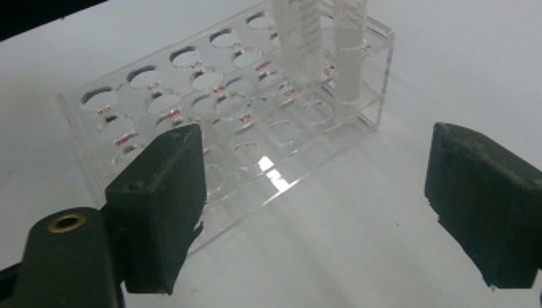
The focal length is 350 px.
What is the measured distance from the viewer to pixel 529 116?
21.6cm

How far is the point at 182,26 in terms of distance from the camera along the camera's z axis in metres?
0.332

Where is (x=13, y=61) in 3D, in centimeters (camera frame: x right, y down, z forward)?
(-23.2, -8.4, 32.6)

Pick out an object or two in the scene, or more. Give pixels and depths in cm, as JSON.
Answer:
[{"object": "tube", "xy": [350, 31], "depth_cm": 16.9}]

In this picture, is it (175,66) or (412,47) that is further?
(412,47)

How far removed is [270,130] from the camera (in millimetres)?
180

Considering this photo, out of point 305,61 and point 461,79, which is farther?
point 461,79

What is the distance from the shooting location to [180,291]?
0.180 meters

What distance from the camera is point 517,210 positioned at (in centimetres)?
6.7

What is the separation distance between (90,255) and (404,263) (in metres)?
0.153

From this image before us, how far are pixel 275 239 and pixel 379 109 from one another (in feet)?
0.329

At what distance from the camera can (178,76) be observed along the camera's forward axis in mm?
177

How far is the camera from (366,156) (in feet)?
0.706

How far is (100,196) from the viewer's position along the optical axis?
221 mm

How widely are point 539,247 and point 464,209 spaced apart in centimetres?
1.8

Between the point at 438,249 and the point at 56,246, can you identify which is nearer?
the point at 56,246

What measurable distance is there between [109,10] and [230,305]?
1.074 ft

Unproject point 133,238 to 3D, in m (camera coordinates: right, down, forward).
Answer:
(-0.028, 0.017, 0.074)
